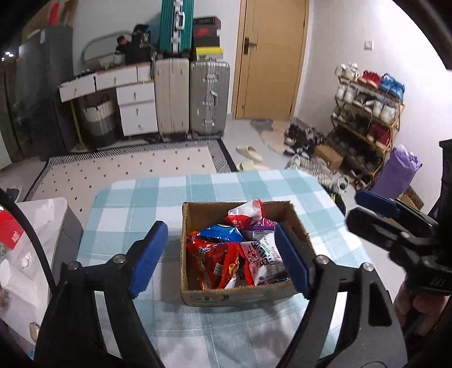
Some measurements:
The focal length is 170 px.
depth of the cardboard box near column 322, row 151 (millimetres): 1355
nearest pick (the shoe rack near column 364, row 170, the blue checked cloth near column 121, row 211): blue checked cloth
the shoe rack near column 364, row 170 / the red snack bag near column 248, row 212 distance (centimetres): 149
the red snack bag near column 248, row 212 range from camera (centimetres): 27
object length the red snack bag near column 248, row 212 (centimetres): 6
